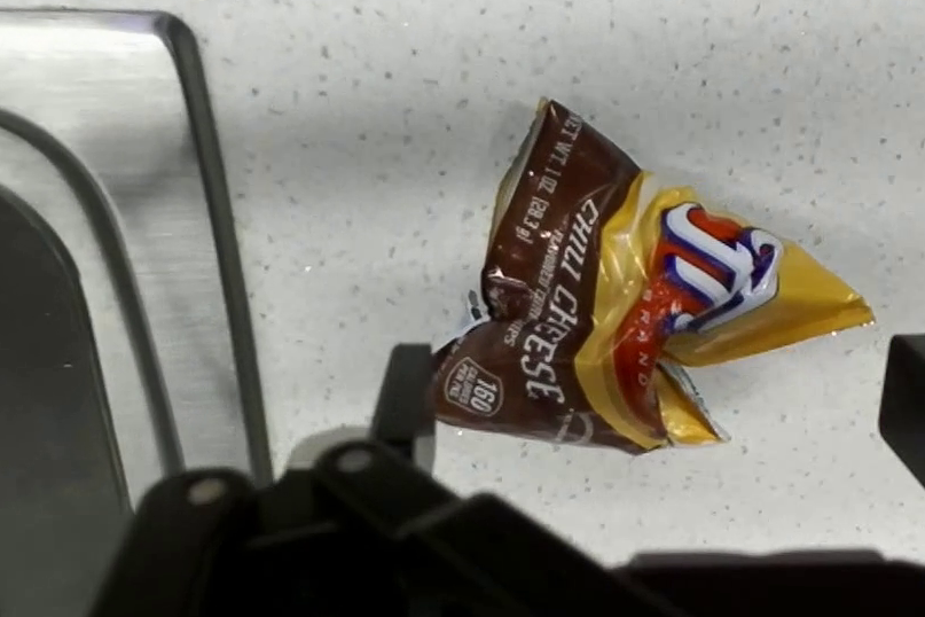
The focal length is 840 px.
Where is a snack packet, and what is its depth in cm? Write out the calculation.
Location: (643, 287)
Opposite edges: (568, 442), (709, 206)
Span in the image = sqrt((709 - 568)**2 + (442 - 206)**2) = 275 px
Real span ~ 8.5 cm
Depth = focal length * real span / span in the image = 840 * 8.5 / 275 = 26.0 cm
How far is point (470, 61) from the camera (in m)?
0.26
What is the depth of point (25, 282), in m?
0.27
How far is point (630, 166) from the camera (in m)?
0.26
